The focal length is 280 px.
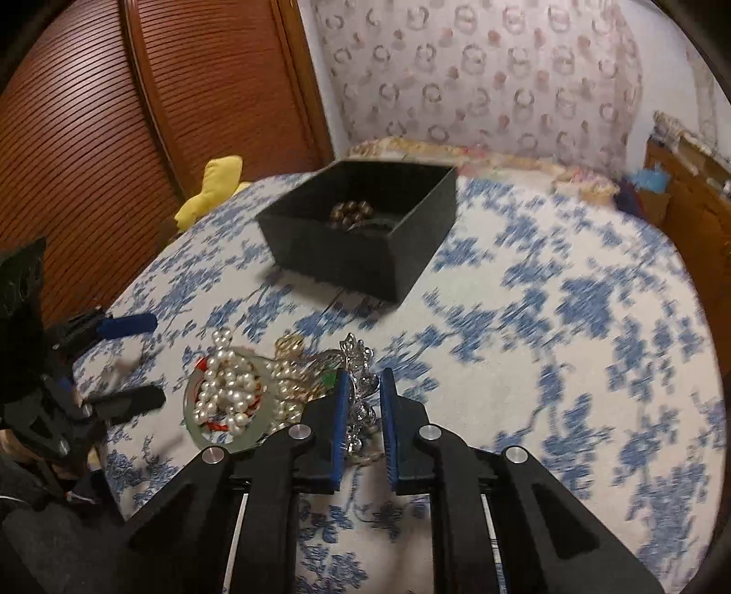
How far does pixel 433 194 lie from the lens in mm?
184

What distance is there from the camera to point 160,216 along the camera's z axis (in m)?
0.711

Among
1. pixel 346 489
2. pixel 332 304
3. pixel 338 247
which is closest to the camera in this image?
pixel 346 489

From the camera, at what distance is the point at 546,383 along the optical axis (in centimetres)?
13.2

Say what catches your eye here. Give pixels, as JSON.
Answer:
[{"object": "black box", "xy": [365, 233]}]

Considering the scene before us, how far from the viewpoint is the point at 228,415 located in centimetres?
15.2

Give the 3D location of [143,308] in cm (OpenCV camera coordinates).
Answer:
(-27.0, 0.0, 26.6)

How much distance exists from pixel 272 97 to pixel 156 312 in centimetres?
113.3

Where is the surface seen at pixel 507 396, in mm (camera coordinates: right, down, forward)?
(78, 48, 133)

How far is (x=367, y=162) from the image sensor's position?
10.16 inches

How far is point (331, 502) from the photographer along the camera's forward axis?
0.372 ft

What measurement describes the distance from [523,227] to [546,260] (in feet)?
0.168

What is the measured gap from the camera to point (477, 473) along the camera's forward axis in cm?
6.5

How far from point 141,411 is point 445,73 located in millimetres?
2172

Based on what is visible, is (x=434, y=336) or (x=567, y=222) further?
(x=567, y=222)

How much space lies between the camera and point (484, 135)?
158.2cm

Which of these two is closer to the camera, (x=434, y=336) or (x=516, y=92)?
(x=434, y=336)

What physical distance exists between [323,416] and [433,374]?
84 mm
